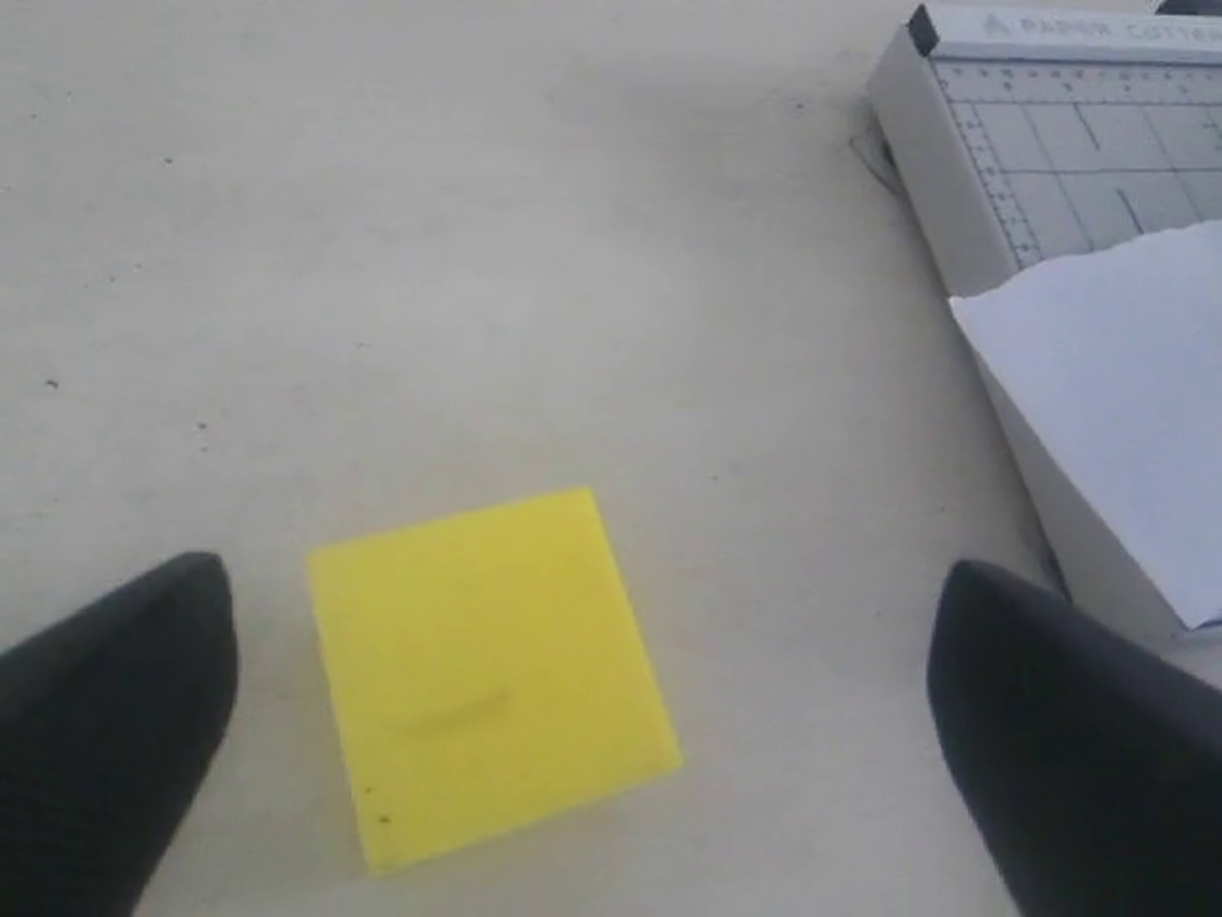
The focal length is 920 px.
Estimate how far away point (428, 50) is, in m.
0.34
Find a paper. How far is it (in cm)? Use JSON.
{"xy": [499, 702], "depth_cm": 17.8}
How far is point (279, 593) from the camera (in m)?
0.24
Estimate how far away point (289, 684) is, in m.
0.23
